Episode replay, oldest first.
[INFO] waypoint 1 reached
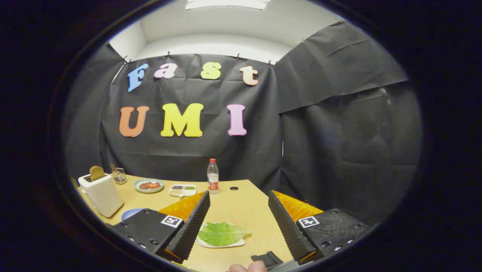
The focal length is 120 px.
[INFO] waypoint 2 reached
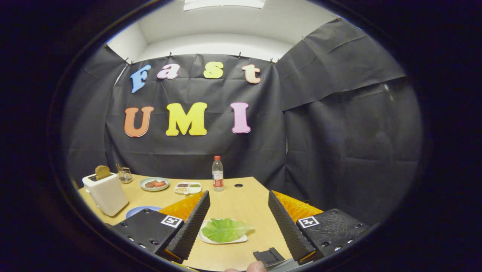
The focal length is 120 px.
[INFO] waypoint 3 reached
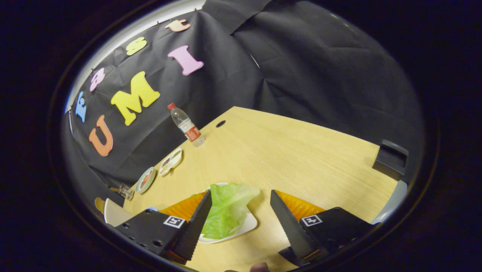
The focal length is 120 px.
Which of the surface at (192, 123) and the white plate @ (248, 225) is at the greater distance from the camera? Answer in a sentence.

Depth comparison of the surface at (192, 123) and the white plate @ (248, 225): the farther is the surface at (192, 123).

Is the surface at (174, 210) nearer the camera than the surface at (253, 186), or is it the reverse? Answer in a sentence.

Depth-wise, of the surface at (174, 210) and the surface at (253, 186), the nearer is the surface at (174, 210).

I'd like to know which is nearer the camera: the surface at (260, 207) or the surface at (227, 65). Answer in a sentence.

Of the surface at (260, 207) and the surface at (227, 65), nearest the camera position is the surface at (260, 207).

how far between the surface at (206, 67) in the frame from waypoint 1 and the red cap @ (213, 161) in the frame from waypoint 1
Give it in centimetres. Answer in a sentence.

The Euclidean distance from the surface at (206, 67) in the frame from waypoint 1 to the red cap @ (213, 161) in the frame from waypoint 1 measures 106.6 cm.

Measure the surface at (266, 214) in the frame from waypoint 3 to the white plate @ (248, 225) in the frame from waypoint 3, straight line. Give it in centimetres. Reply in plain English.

Straight-line distance, the surface at (266, 214) in the frame from waypoint 3 to the white plate @ (248, 225) in the frame from waypoint 3: 3.3 cm.

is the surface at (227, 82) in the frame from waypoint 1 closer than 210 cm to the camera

yes

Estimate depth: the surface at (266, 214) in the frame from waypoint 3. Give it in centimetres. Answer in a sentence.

The surface at (266, 214) in the frame from waypoint 3 sits 14.0 cm from the camera.

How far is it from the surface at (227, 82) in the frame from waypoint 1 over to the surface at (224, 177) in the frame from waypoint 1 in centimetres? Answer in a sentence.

The surface at (224, 177) in the frame from waypoint 1 lies at a distance from the surface at (227, 82) in the frame from waypoint 1 of about 102.4 cm.

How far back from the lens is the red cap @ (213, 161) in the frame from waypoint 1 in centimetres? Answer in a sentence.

The red cap @ (213, 161) in the frame from waypoint 1 appears at a camera distance of 63.0 cm.

